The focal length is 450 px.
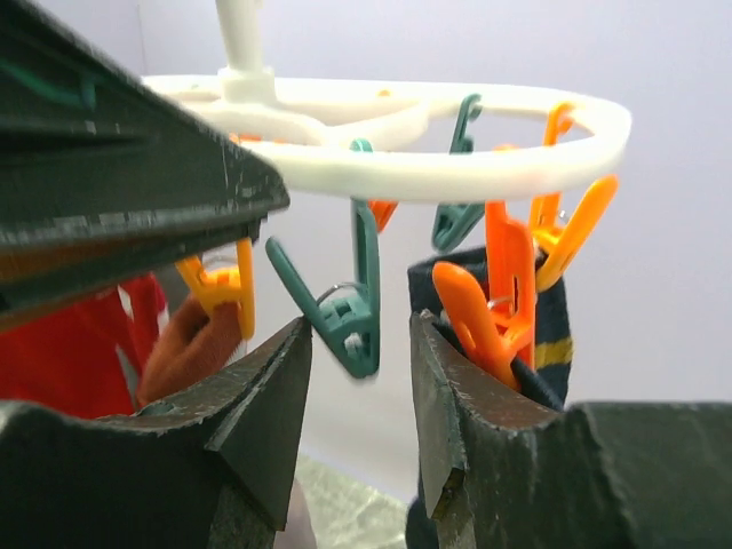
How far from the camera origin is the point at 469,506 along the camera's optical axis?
0.211 ft

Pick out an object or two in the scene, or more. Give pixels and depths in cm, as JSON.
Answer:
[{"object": "teal clothespin", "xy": [357, 309], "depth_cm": 13.6}]

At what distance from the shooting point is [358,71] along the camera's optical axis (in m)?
0.499

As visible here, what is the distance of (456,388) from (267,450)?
0.042 meters

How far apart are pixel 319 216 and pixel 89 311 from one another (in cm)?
34.8

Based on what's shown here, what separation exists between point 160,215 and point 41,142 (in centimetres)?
2.5

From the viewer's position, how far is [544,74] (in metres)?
0.402

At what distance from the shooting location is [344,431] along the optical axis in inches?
25.06

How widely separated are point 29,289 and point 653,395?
487mm

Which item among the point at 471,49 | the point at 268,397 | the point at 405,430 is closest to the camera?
the point at 268,397

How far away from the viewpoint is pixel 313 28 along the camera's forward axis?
0.513 meters

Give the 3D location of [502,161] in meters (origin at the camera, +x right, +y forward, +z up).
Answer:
(0.032, 0.114, 0.028)

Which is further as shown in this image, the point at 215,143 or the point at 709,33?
the point at 709,33

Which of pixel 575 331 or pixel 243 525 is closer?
pixel 243 525

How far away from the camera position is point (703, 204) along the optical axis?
367 millimetres

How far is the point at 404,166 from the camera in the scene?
116 mm

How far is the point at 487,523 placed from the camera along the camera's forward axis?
0.192 feet

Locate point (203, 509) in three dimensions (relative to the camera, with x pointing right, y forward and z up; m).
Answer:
(-0.025, 0.064, -0.034)
